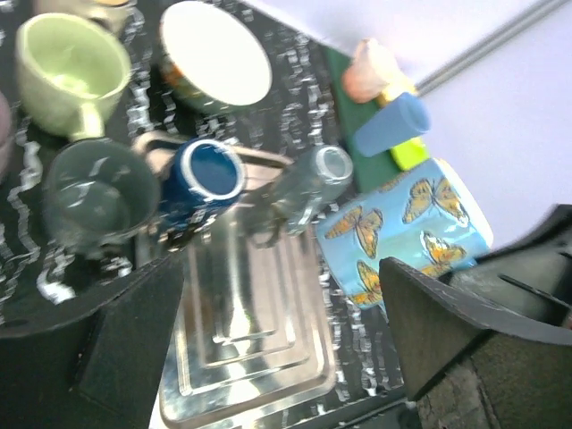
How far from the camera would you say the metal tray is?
0.419 meters

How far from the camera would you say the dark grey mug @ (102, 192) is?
0.369 meters

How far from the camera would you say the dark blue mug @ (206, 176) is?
0.361 meters

